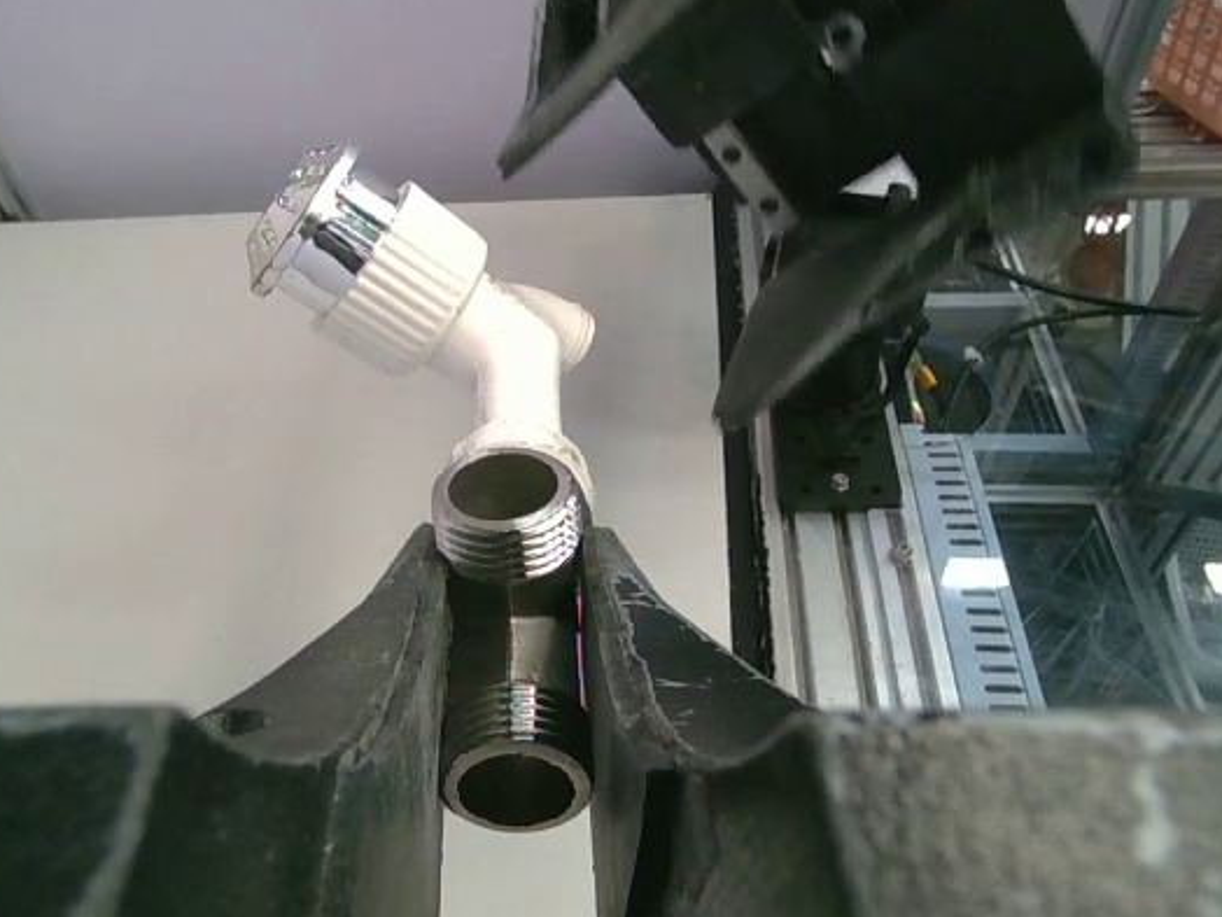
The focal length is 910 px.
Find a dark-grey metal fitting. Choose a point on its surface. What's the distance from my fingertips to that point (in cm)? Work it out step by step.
Where the fingertips would meet: pixel (518, 551), depth ≈ 14.9 cm
Dark-grey metal fitting: pixel (507, 507), depth ≈ 14.2 cm
Ahead = object depth - fingertip depth = 14.2 - 14.9 = -0.7 cm
Right of the fingertips ≈ -0.2 cm
Down from the fingertips ≈ -0.8 cm
Straight-line distance = √(ahead² + right² + down²) = √((-0.7)² + (-0.2)² + (-0.8)²) = 1.1 cm
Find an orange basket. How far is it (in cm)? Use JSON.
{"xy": [1211, 68], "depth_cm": 72.2}
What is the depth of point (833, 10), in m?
0.240
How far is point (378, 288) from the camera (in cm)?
19.2
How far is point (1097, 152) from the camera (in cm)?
22.6
